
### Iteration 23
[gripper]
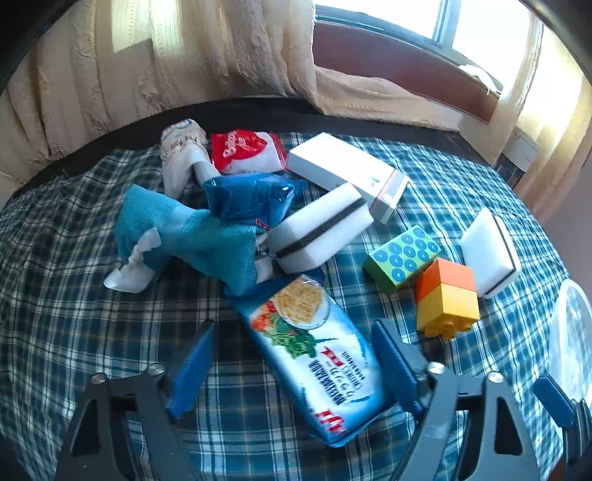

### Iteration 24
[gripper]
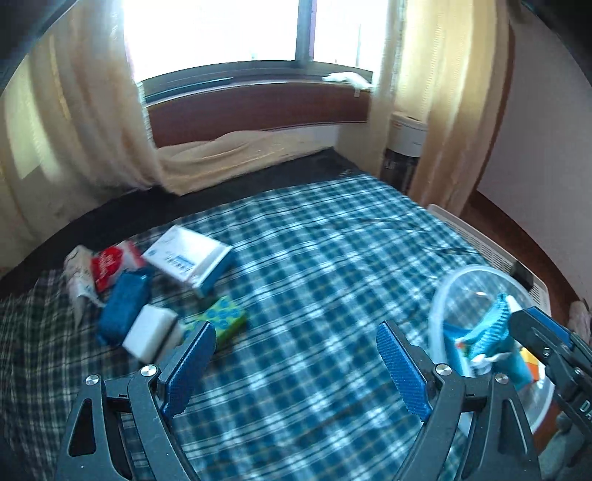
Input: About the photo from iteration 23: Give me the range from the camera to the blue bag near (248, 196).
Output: 10.8 cm, roughly.
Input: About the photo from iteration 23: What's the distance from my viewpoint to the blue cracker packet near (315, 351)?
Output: Its depth is about 9.3 cm.
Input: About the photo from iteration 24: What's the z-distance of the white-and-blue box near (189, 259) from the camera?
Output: 22.7 cm from the camera.
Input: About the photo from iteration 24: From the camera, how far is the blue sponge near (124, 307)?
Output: Its depth is about 17.9 cm.
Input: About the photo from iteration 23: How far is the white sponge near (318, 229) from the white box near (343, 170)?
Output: I get 9.2 cm.
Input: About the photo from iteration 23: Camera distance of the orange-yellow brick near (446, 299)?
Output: Roughly 10.7 cm from the viewpoint.
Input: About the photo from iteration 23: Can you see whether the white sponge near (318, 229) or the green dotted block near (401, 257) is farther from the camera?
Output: It's the green dotted block.
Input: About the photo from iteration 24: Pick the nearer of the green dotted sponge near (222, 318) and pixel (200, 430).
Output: That would be pixel (200, 430).
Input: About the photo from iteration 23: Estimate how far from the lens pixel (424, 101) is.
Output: The camera is 33.4 cm from pixel (424, 101).
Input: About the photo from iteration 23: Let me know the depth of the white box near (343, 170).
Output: 17.5 cm or so.
